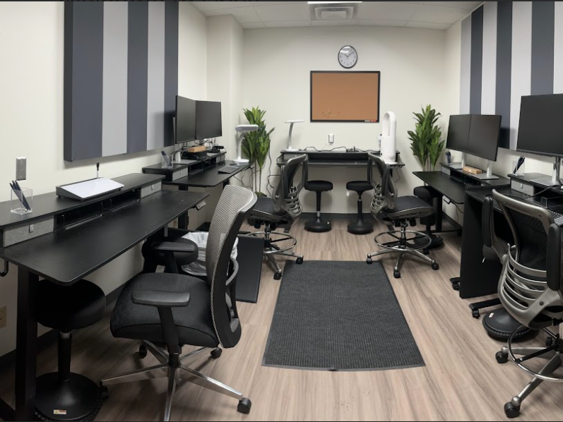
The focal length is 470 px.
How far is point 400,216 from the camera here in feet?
12.9

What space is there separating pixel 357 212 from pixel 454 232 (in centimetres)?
127

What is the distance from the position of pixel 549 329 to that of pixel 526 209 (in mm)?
1213

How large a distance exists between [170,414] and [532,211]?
170 centimetres

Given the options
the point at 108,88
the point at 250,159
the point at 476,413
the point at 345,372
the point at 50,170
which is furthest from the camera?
the point at 250,159

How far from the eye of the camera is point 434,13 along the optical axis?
4.84 metres

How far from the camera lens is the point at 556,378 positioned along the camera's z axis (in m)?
1.85

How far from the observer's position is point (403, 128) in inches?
225

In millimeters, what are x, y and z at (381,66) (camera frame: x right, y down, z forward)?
(1241, -1785, 5642)

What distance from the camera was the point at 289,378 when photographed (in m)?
2.25

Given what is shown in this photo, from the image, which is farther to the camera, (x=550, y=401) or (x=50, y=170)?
(x=50, y=170)

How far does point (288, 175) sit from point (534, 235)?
233 centimetres

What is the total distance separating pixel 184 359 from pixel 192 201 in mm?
1005

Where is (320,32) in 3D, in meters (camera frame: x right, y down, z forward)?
(0.49, -2.19, 5.70)

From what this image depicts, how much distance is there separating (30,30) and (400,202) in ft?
9.70

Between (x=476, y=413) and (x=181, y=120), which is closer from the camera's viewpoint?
(x=476, y=413)

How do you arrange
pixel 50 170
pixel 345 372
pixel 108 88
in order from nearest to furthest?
1. pixel 345 372
2. pixel 50 170
3. pixel 108 88

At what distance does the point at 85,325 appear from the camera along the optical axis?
206 centimetres

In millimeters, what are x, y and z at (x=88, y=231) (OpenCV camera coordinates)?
(-890, 98, 2334)

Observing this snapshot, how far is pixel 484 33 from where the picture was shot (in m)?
4.30

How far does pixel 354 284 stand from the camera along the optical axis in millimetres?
3591

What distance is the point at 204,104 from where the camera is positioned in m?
4.57

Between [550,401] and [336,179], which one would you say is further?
[336,179]
